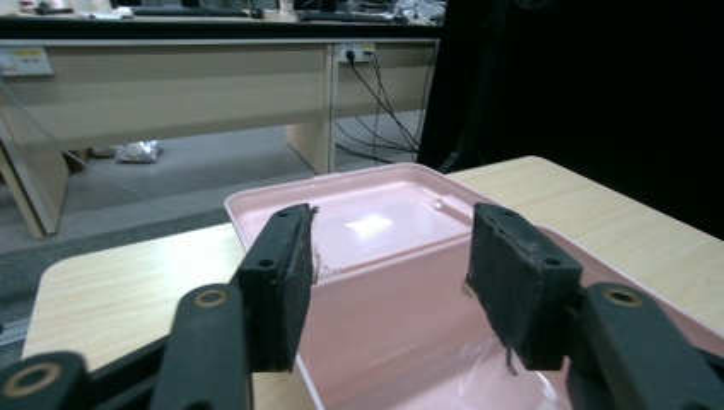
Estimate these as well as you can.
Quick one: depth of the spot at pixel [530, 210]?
0.55 m
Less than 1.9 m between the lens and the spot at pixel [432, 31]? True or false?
true
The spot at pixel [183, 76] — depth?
1.35 m
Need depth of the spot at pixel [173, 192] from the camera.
1.73 m
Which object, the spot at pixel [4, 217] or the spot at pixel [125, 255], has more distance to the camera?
the spot at pixel [4, 217]
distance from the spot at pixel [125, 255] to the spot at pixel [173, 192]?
1.46 m
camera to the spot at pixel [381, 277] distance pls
0.24 m
